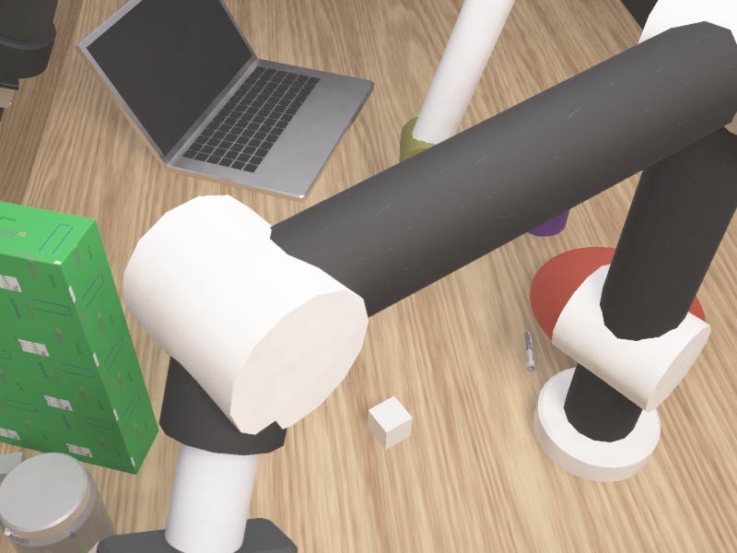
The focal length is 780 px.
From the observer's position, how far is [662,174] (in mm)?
559

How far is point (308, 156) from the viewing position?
1124 millimetres

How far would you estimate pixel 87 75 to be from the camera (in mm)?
1288

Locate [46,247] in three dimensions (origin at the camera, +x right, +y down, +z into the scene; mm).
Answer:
(-238, -21, 577)

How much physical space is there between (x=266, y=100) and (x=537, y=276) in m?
0.54

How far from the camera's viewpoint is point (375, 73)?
1.31m

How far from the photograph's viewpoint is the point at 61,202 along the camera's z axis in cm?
106.0

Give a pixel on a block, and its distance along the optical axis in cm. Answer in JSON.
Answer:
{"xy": [390, 422], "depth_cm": 78.3}

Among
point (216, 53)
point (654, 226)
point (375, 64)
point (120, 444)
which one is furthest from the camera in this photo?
point (375, 64)

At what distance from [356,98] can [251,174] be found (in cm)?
24.6

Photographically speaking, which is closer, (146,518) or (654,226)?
(654,226)

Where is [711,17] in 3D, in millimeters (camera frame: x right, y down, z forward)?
(210, -158, 478)

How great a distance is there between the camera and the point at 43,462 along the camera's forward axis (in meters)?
0.62

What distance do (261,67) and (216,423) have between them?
983mm

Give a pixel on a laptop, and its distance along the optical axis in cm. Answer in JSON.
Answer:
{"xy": [220, 98], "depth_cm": 122.1}

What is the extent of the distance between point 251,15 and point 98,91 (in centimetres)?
34.4

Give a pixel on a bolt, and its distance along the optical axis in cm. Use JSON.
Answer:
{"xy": [530, 353], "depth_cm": 87.8}

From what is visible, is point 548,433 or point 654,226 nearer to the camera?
point 654,226

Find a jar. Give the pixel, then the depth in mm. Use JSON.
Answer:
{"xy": [52, 507], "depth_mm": 592}

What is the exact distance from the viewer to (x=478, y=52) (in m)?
0.78

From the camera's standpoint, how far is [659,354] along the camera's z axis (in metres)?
0.65
